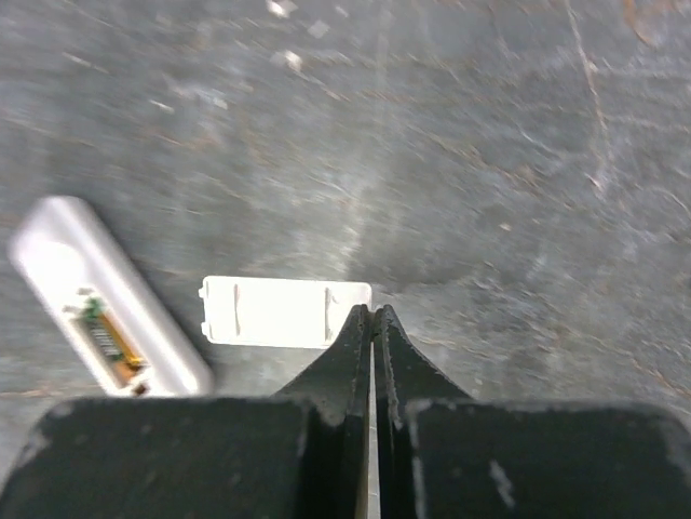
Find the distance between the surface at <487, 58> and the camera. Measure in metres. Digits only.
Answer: 0.186
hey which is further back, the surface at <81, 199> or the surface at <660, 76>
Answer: surface at <81, 199>
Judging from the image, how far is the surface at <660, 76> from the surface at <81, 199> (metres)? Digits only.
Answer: 0.278
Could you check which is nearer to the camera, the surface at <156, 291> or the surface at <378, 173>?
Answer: surface at <378, 173>
